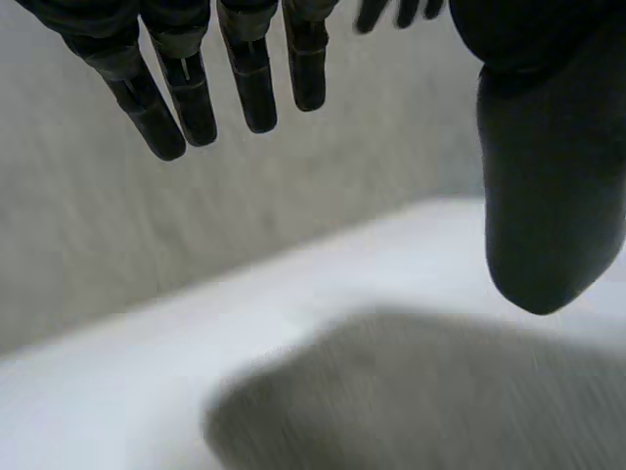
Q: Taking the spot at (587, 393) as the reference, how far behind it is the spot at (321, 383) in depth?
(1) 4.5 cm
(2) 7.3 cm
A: 2
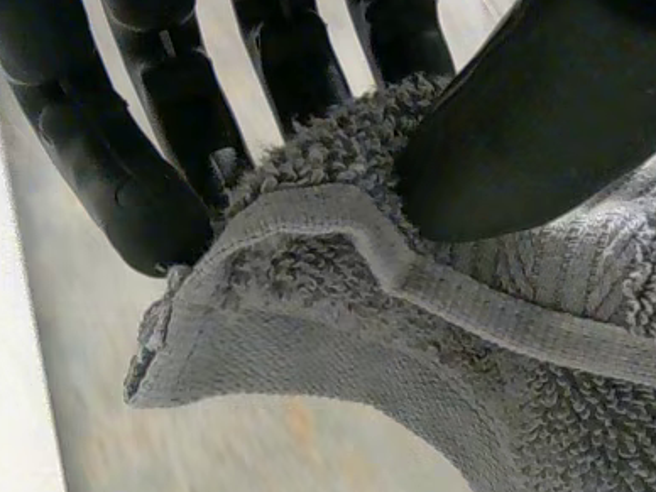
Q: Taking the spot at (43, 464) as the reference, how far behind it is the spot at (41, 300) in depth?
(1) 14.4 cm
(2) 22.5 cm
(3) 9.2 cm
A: 3
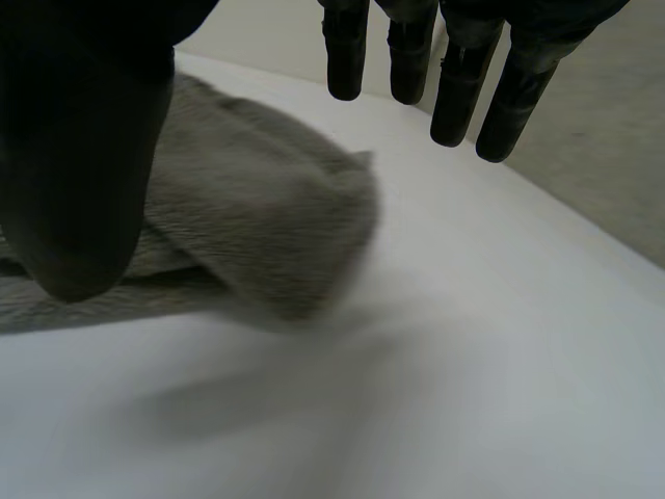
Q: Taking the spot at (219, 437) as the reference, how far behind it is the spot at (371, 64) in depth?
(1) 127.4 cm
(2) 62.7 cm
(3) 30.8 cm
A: 2
